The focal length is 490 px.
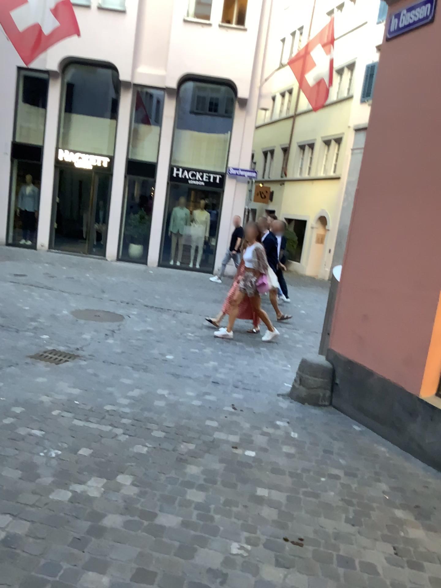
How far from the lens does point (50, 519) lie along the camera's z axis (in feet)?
7.04

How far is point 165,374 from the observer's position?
4.68 m

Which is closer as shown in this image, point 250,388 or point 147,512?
point 147,512

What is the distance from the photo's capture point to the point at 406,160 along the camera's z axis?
3791mm

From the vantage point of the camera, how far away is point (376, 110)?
4137 millimetres

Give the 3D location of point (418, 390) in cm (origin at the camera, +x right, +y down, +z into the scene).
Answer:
(141, 73, 347)

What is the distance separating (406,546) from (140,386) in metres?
2.51

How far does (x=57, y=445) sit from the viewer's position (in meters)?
2.87

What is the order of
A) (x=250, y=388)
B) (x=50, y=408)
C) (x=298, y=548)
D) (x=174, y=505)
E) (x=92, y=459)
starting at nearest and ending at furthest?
(x=298, y=548)
(x=174, y=505)
(x=92, y=459)
(x=50, y=408)
(x=250, y=388)

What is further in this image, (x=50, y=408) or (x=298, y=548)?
(x=50, y=408)

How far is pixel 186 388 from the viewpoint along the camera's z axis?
4367 mm

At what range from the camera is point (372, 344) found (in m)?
4.03

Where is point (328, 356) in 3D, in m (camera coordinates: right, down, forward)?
(1.02, 0.64, 4.57)

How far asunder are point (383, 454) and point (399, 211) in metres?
1.84

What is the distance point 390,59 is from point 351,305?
2.08 metres

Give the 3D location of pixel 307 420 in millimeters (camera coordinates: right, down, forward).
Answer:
(721, 1086, 3988)

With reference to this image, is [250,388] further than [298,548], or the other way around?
[250,388]

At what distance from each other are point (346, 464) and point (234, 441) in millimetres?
759

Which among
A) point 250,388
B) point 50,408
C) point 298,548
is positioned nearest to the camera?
point 298,548

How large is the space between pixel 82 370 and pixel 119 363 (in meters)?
0.47

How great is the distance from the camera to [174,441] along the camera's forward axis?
319 centimetres

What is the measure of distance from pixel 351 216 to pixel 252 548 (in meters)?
3.05

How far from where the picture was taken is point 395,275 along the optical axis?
382cm
